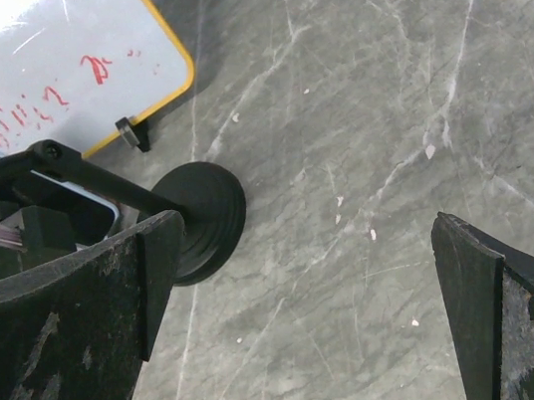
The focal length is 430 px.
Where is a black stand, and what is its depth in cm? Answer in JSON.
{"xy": [196, 191], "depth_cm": 38.0}
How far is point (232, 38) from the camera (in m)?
0.472
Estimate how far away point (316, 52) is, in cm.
41.3
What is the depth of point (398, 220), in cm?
31.3
